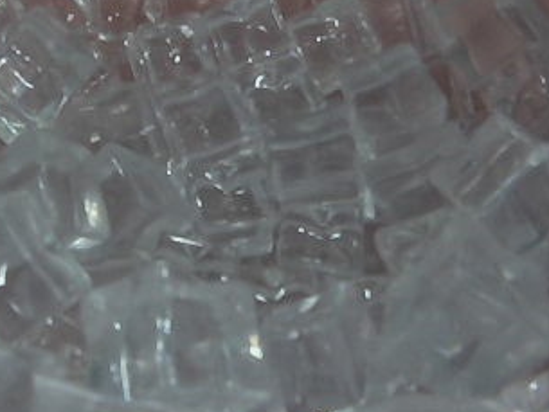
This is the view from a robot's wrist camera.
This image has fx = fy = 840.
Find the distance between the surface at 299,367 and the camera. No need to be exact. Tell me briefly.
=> It's about 15cm away.
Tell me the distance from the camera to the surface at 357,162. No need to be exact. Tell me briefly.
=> Its depth is about 19cm.
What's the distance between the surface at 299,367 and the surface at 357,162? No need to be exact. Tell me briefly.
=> Just about 6cm.
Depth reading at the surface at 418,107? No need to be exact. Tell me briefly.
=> 20cm.
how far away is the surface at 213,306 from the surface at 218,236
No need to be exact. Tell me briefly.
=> I'd say 4cm.
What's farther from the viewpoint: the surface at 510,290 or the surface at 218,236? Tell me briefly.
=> The surface at 218,236 lies farther out.
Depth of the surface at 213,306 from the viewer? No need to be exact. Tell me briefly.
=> I'd estimate 15cm.
